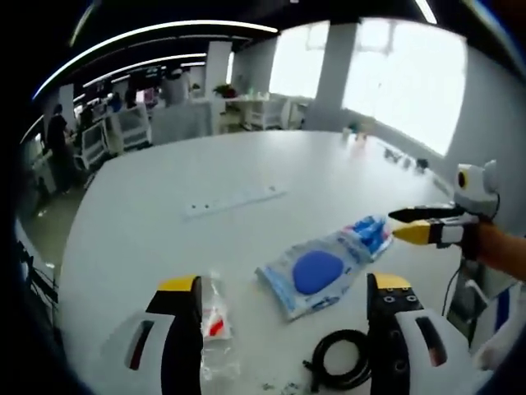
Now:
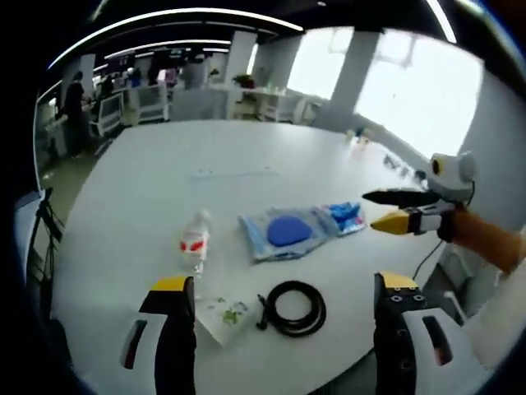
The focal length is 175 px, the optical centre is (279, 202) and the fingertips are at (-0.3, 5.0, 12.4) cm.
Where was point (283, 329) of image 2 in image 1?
[337, 385]
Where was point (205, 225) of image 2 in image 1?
[218, 296]
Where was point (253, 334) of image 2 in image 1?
out of view
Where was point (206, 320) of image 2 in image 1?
out of view
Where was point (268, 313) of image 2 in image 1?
[317, 376]
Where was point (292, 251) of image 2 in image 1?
[328, 296]
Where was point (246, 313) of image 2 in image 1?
[298, 391]
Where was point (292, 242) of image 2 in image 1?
[324, 284]
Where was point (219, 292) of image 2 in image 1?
[261, 376]
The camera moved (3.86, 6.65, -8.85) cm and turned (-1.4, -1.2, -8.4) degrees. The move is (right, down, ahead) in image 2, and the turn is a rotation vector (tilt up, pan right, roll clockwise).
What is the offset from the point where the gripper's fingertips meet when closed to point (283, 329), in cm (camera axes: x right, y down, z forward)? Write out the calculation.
Same point in image 1: (337, 385)
Lens distortion: too large to triangulate
Depth by eye ≈ 23.0 cm
Right of the camera ≈ 0.7 cm
Down from the camera ≈ 20.5 cm
Offset = (right, down, depth) − fingertips = (0.7, 20.5, 23.0) − (-0.3, 5.0, 12.4) = (1.0, 15.5, 10.6) cm
Between the fingers? no
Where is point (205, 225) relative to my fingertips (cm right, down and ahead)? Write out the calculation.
Same point in image 1: (218, 296)
Lens distortion: too large to triangulate
Depth by eye ≈ 31.0 cm
Right of the camera ≈ -14.0 cm
Down from the camera ≈ 4.4 cm
Offset = (right, down, depth) − fingertips = (-14.0, 4.4, 31.0) − (-0.3, 5.0, 12.4) = (-13.7, -0.6, 18.6) cm
Between the fingers? no
